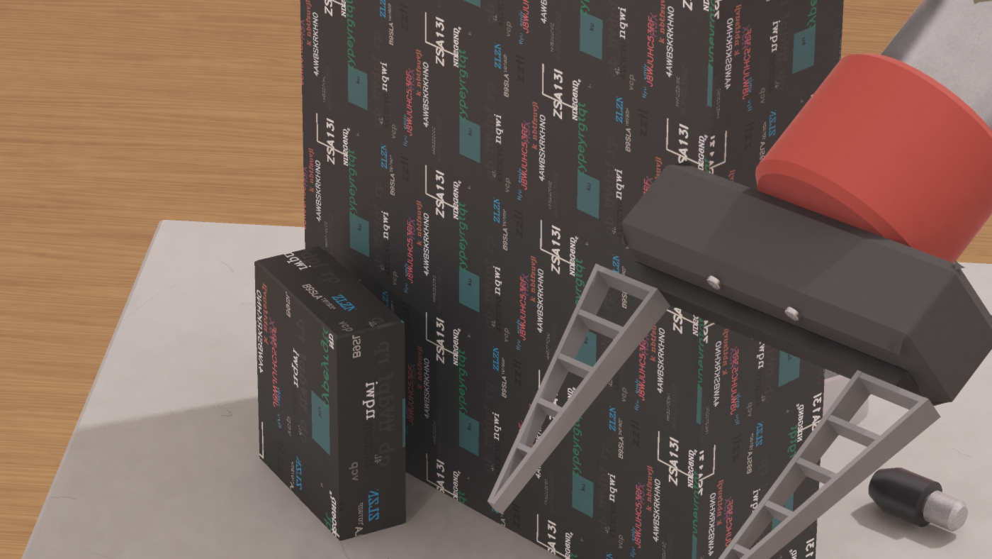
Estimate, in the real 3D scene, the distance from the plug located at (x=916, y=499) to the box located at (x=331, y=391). 0.21 m
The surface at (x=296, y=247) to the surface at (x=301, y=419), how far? 0.21 m
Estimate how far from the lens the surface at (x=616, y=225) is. 1.29 m
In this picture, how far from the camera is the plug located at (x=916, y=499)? 1.38 m
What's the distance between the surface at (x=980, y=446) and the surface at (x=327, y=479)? 0.25 m
